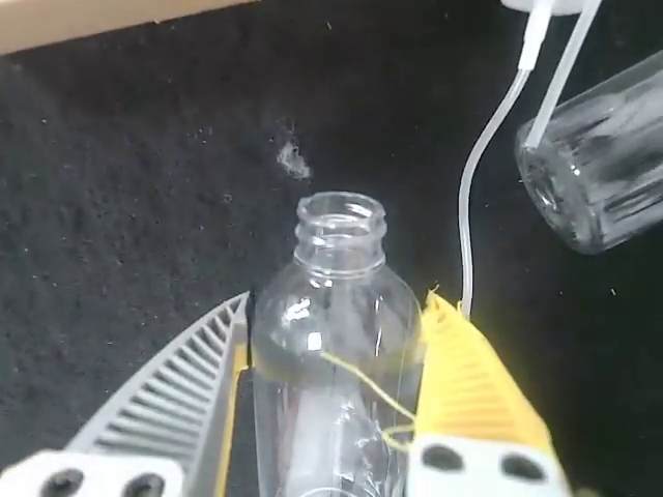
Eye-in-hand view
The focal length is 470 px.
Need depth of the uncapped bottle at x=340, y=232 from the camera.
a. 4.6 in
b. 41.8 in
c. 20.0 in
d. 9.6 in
a
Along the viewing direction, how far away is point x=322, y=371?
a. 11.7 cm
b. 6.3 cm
a
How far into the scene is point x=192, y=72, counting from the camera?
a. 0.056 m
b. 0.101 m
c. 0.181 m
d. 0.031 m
c
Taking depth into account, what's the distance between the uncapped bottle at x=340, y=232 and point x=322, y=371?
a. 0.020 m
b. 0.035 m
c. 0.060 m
b
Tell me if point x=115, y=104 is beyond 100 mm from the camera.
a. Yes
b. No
a
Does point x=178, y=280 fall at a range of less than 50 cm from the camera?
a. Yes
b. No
a
